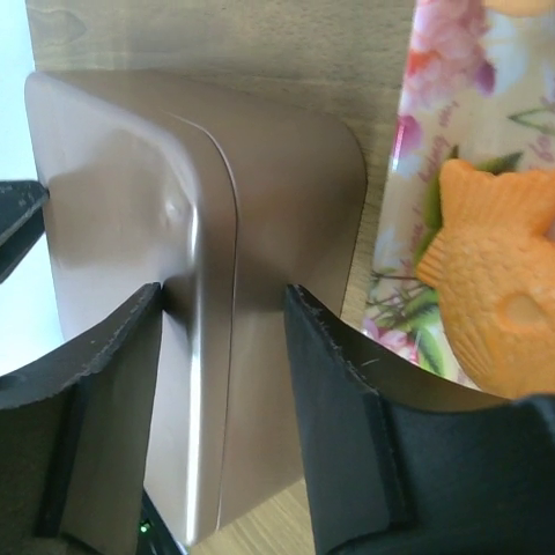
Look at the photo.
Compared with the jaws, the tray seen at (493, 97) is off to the right.
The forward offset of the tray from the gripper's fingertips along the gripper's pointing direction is 1.4 centimetres.
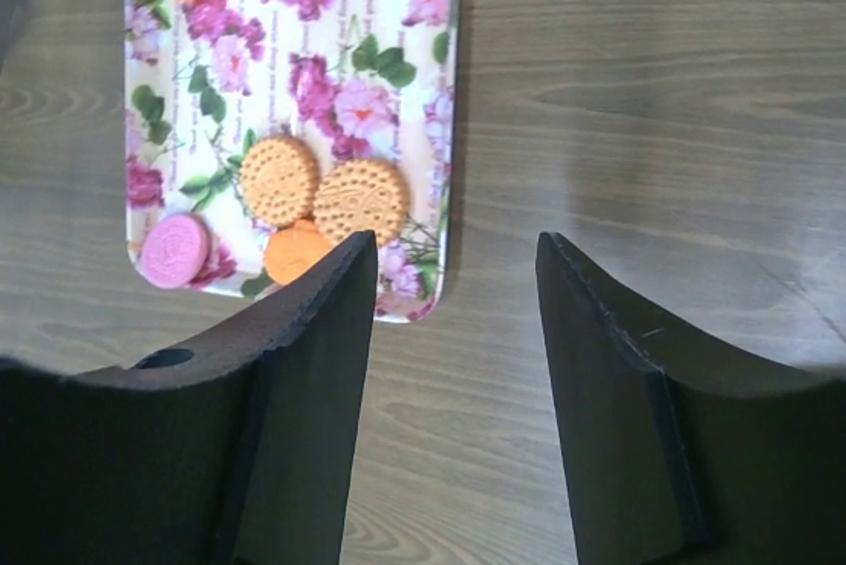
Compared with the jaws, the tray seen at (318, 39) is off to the left.
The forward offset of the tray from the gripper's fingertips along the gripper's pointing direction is 18.7 centimetres.
